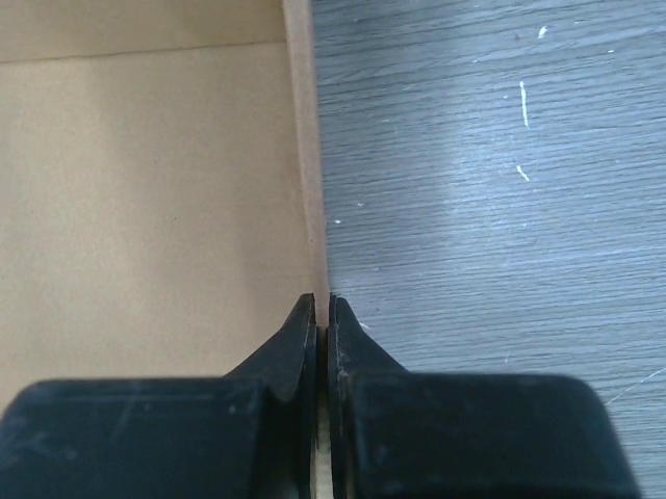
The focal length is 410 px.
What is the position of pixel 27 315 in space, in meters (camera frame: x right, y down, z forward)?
(-0.138, 0.028, 0.187)

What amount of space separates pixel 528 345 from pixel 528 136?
0.315 ft

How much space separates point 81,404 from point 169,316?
0.528 feet

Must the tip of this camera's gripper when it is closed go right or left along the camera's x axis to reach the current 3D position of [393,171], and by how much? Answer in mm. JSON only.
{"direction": "right", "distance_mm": 29}

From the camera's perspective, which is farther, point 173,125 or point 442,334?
point 442,334

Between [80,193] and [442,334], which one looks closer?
[80,193]

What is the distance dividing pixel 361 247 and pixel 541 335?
9.5cm

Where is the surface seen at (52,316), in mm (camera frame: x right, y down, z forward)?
(-127, 29, 187)

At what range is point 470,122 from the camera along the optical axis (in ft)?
0.521

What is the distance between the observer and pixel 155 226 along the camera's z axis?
0.173 metres

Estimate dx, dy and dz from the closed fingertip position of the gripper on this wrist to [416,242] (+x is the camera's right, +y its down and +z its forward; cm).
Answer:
(4.1, -2.3, 2.7)

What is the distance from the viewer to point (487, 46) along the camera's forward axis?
0.490 ft

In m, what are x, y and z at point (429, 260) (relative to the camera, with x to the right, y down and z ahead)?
(0.044, 0.003, 0.179)

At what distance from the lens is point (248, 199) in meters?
0.168

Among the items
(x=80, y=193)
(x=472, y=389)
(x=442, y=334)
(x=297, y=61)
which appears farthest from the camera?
(x=442, y=334)

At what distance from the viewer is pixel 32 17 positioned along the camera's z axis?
150 mm

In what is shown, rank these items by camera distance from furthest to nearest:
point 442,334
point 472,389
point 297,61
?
1. point 442,334
2. point 297,61
3. point 472,389

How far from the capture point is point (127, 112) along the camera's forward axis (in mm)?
160

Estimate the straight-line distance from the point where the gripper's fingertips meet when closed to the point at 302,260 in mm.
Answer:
31

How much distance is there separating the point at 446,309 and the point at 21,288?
0.634ft

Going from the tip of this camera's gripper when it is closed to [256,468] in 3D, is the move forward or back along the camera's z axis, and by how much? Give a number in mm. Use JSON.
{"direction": "back", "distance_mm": 111}

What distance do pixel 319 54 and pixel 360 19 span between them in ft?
0.062

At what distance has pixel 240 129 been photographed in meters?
0.160

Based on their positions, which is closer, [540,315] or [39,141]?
[39,141]

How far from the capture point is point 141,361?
7.57 inches

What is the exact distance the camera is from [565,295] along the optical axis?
18.2 centimetres

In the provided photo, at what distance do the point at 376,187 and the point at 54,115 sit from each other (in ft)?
0.432
